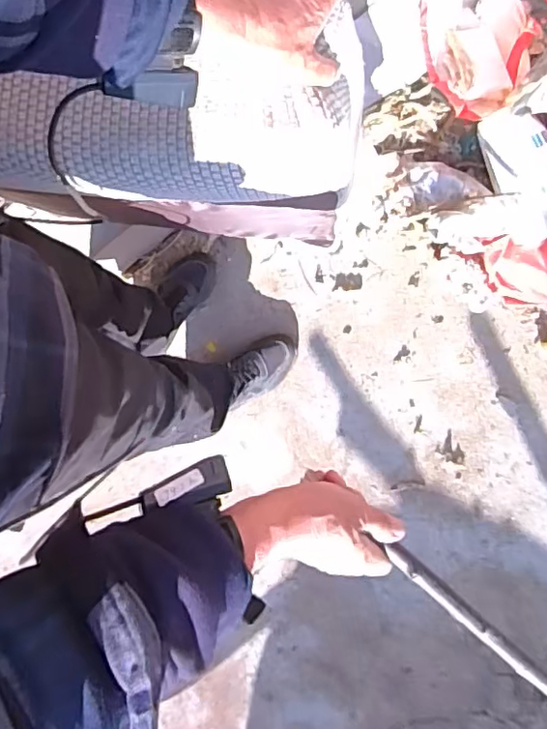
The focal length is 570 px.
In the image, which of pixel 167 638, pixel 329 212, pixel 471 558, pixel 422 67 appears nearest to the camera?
pixel 167 638

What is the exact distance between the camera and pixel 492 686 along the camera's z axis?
130.0cm

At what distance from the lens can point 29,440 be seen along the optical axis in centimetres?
54.4

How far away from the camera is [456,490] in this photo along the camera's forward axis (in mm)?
1278

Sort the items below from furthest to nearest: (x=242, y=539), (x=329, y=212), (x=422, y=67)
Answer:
(x=422, y=67) → (x=329, y=212) → (x=242, y=539)

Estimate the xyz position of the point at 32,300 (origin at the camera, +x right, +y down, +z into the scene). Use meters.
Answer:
(-0.213, -0.064, 0.525)

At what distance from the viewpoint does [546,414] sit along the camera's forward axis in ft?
4.057

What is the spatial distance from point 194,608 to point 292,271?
36.63 inches

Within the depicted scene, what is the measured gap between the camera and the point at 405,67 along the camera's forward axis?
111.4cm

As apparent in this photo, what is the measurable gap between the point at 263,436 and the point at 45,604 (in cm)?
96.1

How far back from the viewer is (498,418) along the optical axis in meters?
1.251

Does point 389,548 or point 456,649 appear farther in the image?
point 456,649

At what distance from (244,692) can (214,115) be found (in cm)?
125.1

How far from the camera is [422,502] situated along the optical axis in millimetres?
1296

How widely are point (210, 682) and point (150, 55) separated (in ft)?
4.369

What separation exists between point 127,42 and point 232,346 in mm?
989

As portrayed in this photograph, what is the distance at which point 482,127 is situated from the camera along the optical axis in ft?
3.620

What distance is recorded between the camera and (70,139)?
482 millimetres

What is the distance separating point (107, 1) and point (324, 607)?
1.257 metres

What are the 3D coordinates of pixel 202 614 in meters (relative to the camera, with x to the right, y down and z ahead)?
(-0.043, 0.150, 0.420)

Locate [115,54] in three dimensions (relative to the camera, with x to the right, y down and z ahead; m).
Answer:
(-0.100, -0.195, 0.331)

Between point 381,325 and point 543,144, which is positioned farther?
point 381,325

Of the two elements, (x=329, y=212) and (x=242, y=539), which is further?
(x=329, y=212)
